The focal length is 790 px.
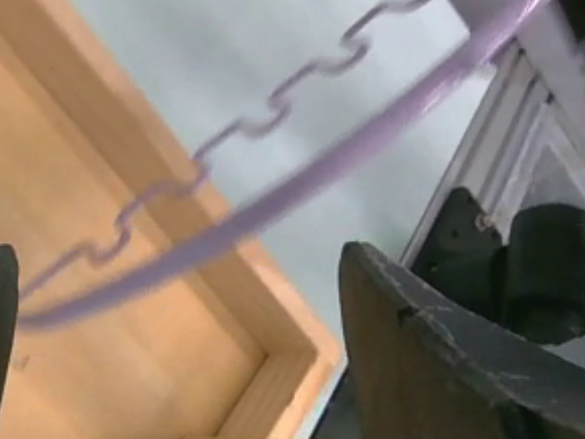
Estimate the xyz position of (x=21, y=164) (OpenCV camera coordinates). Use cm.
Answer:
(-15.1, -3.1, 42.3)

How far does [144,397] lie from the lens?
1.486 feet

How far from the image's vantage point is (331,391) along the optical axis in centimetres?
56.5

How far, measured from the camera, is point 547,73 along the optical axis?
0.840 metres

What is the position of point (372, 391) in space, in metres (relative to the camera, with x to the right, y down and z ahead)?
(0.012, 0.027, 0.128)

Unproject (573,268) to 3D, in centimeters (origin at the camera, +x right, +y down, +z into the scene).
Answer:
(18.1, 3.1, 54.4)

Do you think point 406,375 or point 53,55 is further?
point 53,55

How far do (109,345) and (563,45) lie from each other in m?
0.576

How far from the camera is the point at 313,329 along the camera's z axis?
1.608 ft

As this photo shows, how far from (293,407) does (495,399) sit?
1.306 ft

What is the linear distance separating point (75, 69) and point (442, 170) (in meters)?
0.381

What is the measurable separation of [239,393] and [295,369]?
0.135 feet

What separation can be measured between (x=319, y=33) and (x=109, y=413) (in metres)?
0.344

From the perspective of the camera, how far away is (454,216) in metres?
0.687

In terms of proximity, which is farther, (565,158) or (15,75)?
(565,158)

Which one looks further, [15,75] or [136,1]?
[136,1]

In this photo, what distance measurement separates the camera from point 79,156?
17.71 inches

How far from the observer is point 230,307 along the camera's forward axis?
50.4cm

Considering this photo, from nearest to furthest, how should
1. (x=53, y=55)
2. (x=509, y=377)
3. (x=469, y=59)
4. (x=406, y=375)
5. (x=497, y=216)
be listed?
(x=509, y=377)
(x=406, y=375)
(x=469, y=59)
(x=53, y=55)
(x=497, y=216)

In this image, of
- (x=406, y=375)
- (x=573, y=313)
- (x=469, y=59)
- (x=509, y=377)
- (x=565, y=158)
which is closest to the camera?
(x=509, y=377)

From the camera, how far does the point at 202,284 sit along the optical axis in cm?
49.5

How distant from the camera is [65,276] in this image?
0.431 m

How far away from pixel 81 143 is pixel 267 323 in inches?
6.25
